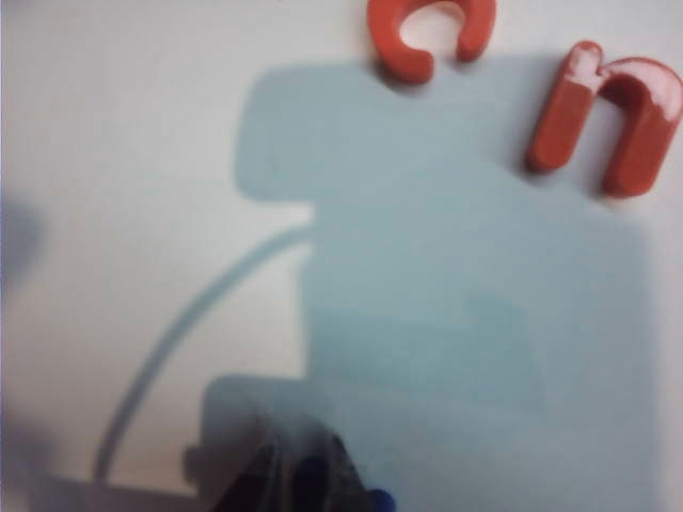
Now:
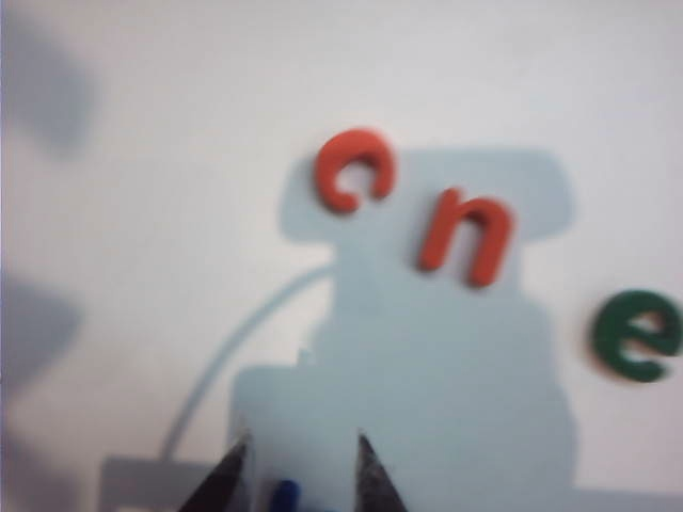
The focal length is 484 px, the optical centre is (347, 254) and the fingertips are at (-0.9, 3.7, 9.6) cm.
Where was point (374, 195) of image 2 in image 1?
[458, 56]
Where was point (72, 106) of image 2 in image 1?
out of view
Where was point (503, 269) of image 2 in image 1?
[661, 172]
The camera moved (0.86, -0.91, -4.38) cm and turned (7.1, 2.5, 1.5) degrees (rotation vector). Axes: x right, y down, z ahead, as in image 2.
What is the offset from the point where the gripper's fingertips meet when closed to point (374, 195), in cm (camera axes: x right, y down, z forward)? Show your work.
In image 1: (458, 56)
Lens distortion: small
With the camera's turn undone = (458, 56) rotated by (-7.1, -2.5, -1.5) degrees = (428, 122)
Disparity in y = 122 - 195 = -73 px
Pixels from centre = 122 - 254 = -132 px
Depth = (focal length * move down - pixels from centre * move ahead) / disparity = (484 * (-0.91) - (-132) * (-4.38)) / (-73) = (-440.44 - 578.16) / (-73) = -1018.6 / (-73) = 14.0 cm
Right of the camera = (x - centre x) * depth / focal length = (374 - 347) * 14.0 / 484 = 0.8 cm
Down from the camera = (y - centre y) * depth / focal length = (195 - 254) * 14.0 / 484 = -1.7 cm
Offset = (right, down, depth) - fingertips = (0.8, -1.7, 14.0) - (-0.9, 3.7, 9.6) = (1.7, -5.4, 4.4) cm
Is that point where the fingertips would close? no
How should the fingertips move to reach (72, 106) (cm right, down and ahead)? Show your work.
In image 1: out of view, so can't triangulate
Depth: about 15.6 cm
Right of the camera = (x - centre x) * depth / focal length = (72 - 347) * 15.6 / 484 = -8.9 cm
Down from the camera = (y - centre y) * depth / focal length = (106 - 254) * 15.6 / 484 = -4.8 cm
Offset = (right, down, depth) - fingertips = (-8.9, -4.8, 15.6) - (-0.9, 3.7, 9.6) = (-8.0, -8.5, 6.0) cm
Is that point where the fingertips would close? no
